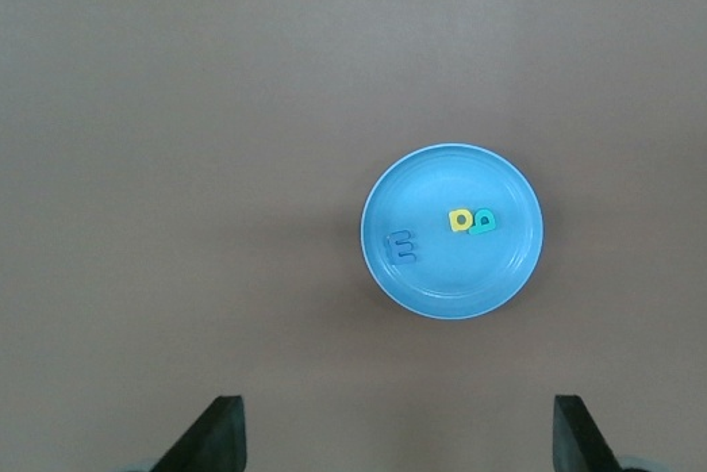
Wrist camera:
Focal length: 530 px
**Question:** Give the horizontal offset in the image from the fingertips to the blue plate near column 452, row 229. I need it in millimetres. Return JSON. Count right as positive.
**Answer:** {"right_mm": 30}

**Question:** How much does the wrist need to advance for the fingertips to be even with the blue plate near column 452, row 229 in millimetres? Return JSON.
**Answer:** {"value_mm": 425}

